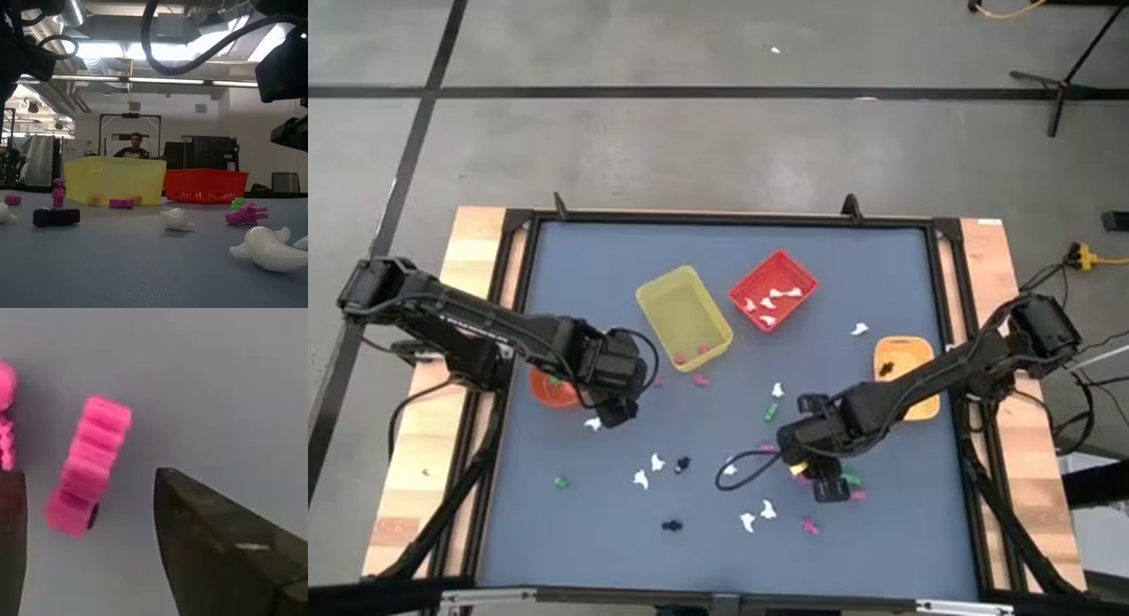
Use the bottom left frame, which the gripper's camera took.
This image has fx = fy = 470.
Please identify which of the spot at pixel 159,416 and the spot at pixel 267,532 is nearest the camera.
spot at pixel 267,532
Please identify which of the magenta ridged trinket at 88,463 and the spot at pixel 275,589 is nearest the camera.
spot at pixel 275,589
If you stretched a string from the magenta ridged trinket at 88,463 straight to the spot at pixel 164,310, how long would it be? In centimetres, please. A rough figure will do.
4
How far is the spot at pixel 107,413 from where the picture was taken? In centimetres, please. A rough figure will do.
11
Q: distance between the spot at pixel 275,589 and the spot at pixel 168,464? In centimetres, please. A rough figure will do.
6
